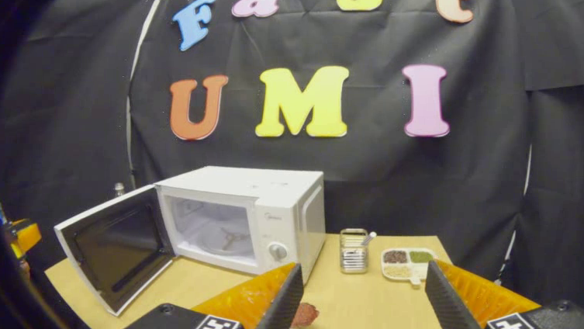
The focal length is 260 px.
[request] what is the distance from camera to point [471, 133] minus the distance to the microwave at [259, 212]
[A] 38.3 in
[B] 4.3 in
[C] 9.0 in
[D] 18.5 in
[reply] [C]
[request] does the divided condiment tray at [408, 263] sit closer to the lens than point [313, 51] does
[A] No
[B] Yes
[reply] [B]
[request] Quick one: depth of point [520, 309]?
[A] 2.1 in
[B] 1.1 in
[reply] [A]
